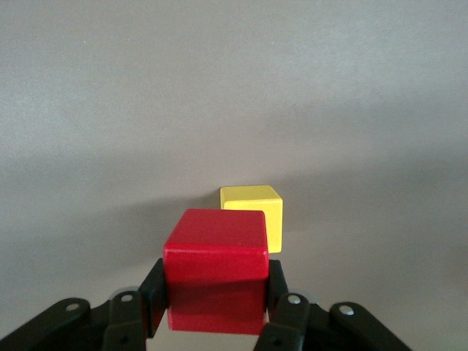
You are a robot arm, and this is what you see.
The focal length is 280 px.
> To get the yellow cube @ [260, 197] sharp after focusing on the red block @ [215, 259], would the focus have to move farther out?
Yes.
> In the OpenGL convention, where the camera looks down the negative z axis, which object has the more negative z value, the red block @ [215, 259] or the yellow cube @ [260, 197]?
The yellow cube.
